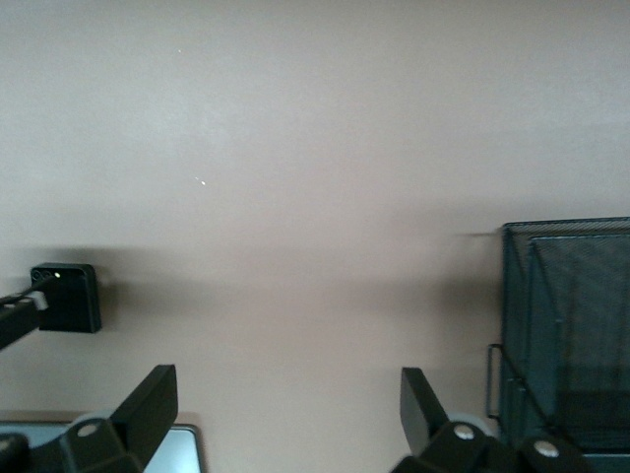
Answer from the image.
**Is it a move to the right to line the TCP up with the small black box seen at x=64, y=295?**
No.

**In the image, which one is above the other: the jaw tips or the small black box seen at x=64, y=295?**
The small black box seen at x=64, y=295 appears above the jaw tips in the image.

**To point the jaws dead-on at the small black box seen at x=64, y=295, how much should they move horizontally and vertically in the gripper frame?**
Shift 0.286 metres left and 0.040 metres down.

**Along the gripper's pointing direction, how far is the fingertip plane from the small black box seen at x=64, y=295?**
It's 0.283 metres.

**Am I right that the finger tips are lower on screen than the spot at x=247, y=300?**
Yes.

